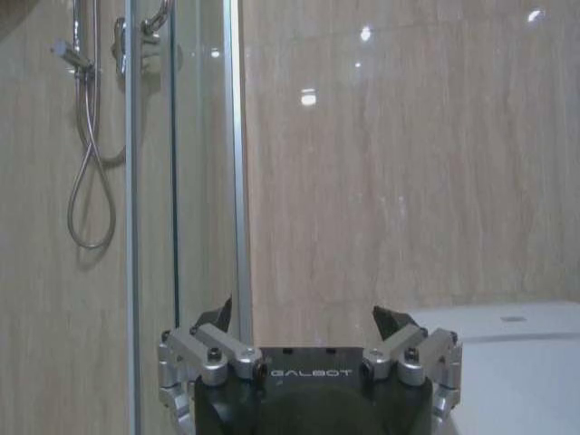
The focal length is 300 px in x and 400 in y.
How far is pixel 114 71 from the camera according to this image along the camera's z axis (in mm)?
884

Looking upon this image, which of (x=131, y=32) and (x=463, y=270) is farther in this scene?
(x=463, y=270)

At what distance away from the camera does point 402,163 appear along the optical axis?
835 mm

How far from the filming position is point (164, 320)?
1.319 ft

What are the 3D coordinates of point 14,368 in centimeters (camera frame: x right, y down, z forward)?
(-79.0, 31.2, 83.9)

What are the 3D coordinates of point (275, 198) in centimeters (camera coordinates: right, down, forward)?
(-4.7, -5.1, 85.2)

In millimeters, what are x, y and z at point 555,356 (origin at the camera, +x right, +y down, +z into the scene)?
(392, 151, 436)

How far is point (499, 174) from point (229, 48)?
801mm

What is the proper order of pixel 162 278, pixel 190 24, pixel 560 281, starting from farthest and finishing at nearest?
pixel 560 281 → pixel 190 24 → pixel 162 278

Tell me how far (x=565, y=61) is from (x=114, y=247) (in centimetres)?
131.4

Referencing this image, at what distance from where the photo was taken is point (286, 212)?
84.7 centimetres

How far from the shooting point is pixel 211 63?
716mm

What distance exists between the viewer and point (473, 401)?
16.63 inches

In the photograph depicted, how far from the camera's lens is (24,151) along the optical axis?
0.906m

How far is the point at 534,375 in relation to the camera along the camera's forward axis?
17.00 inches

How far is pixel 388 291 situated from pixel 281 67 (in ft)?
1.895

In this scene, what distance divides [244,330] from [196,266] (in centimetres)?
27.2

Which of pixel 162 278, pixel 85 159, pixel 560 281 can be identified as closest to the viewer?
pixel 162 278

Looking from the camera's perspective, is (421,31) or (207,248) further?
(421,31)

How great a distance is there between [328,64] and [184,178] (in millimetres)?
557

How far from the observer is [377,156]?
843mm

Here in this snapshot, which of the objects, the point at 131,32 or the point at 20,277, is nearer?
the point at 131,32

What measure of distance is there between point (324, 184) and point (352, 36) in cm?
34.5
